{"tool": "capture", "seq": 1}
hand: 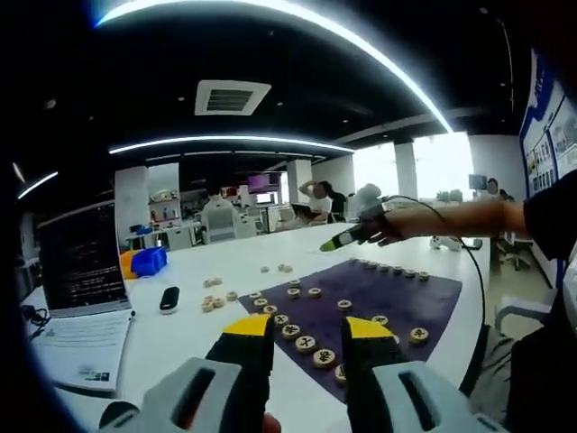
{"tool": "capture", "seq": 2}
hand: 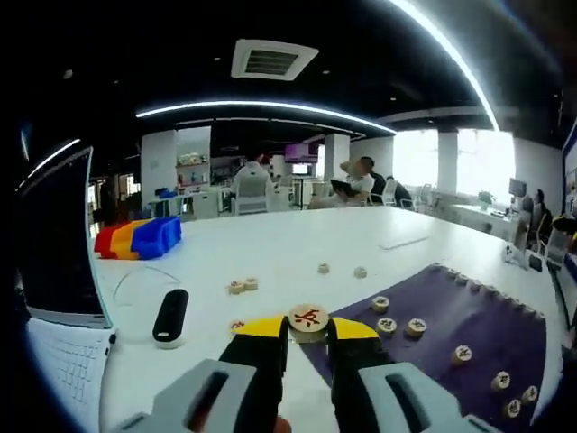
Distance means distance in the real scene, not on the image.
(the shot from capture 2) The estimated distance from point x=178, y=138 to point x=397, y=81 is 423 centimeters.
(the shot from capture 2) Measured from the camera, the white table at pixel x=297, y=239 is 58 centimeters away.
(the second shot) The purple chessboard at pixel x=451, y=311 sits 22 centimeters from the camera.
